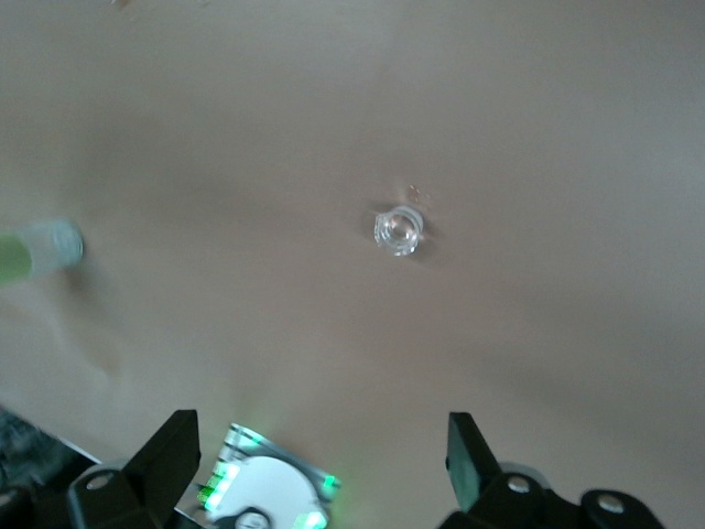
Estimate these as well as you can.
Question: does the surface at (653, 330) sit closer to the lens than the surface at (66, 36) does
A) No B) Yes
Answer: B

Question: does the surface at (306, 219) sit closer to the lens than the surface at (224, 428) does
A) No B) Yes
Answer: B

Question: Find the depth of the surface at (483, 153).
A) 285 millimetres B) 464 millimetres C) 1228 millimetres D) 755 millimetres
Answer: B

